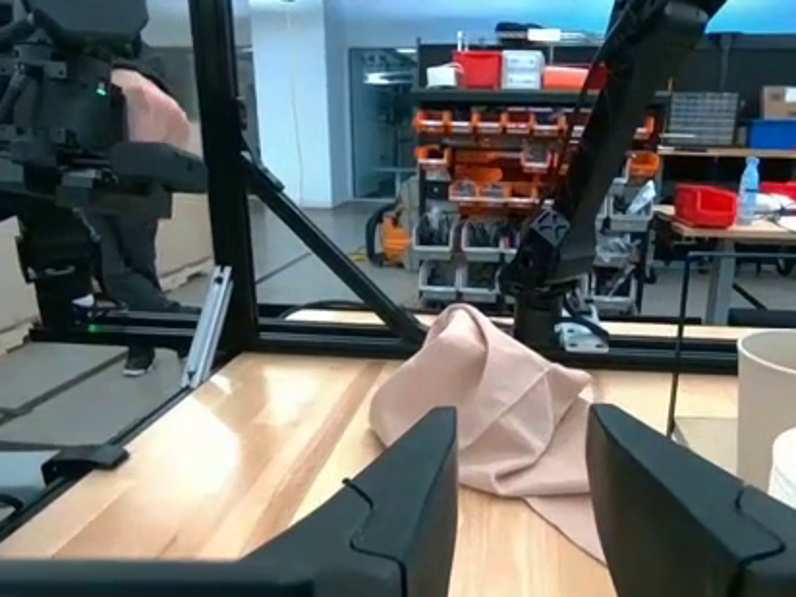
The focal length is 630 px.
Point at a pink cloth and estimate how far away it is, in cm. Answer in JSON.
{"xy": [520, 397], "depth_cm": 50.0}
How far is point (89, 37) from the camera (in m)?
0.345
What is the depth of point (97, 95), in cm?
35.8
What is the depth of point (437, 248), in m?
2.361
